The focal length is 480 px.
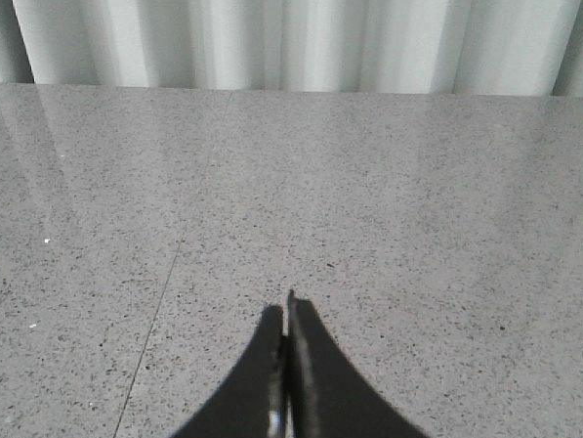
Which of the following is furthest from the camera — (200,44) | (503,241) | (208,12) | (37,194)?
(200,44)

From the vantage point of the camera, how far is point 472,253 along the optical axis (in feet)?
1.297

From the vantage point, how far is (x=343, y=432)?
6.6cm

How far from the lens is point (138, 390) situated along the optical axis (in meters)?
0.287

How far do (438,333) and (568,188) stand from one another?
9.98 inches

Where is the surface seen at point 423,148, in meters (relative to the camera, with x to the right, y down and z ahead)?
(0.147, -0.079, 0.540)

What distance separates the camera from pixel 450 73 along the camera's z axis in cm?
67.5

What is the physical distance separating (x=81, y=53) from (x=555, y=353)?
0.665m

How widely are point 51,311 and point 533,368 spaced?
319 millimetres

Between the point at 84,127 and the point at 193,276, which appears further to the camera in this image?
the point at 84,127

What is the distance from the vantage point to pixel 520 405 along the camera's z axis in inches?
11.32

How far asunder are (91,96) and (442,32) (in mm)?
467

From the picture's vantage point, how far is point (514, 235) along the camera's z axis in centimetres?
41.6

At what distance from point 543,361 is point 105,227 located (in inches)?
13.46

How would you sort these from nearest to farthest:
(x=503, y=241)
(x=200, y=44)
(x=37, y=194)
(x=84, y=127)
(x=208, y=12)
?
(x=503, y=241), (x=37, y=194), (x=84, y=127), (x=208, y=12), (x=200, y=44)

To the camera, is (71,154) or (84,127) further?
(84,127)

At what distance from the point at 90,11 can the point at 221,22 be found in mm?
181

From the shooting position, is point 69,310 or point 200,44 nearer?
point 69,310

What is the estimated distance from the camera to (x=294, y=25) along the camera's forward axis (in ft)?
2.055

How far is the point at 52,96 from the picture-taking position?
0.632 m

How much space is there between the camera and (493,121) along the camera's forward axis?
1.962 feet

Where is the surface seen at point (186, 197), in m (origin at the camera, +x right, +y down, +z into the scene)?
(-0.099, -0.020, 0.447)

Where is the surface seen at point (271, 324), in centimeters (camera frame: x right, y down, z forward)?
(-0.4, 2.2, 10.1)
